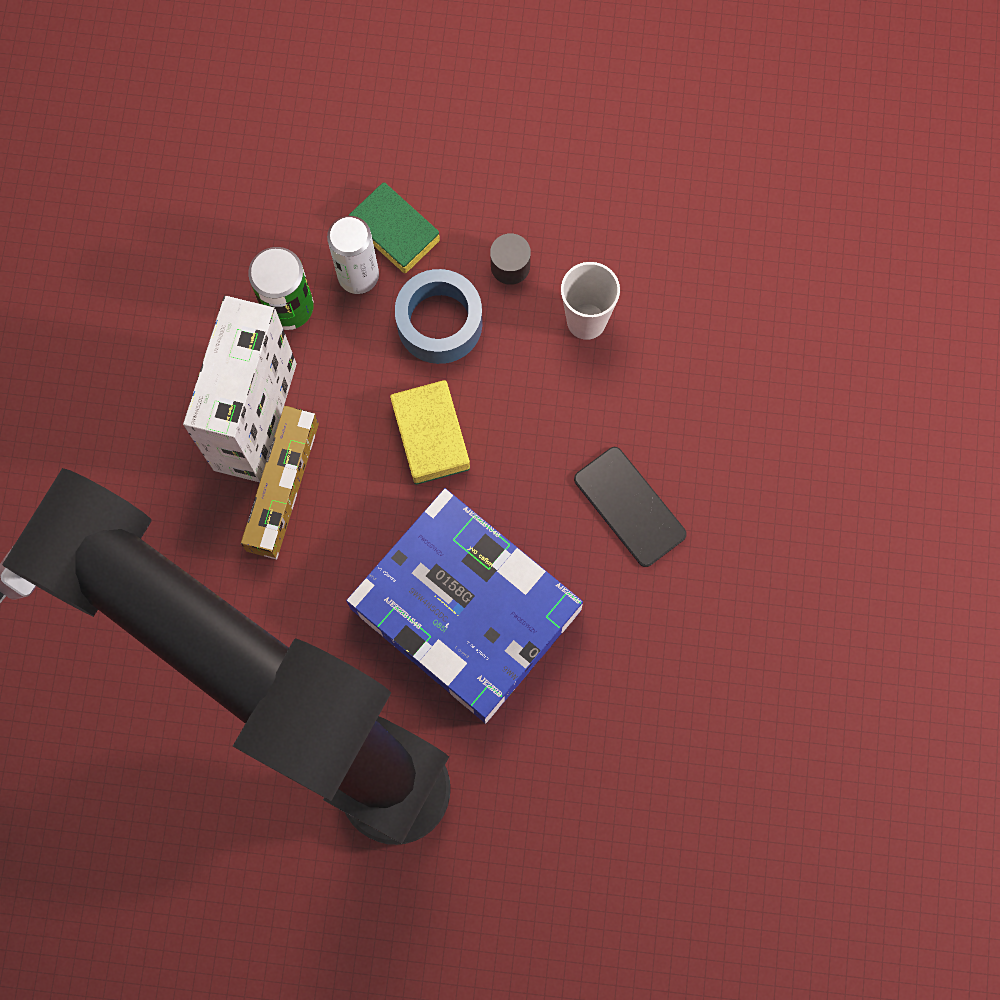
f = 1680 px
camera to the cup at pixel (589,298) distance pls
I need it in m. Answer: Approx. 2.13 m
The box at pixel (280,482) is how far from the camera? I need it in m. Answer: Approx. 2.05 m
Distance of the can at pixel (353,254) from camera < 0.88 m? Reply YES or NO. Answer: NO
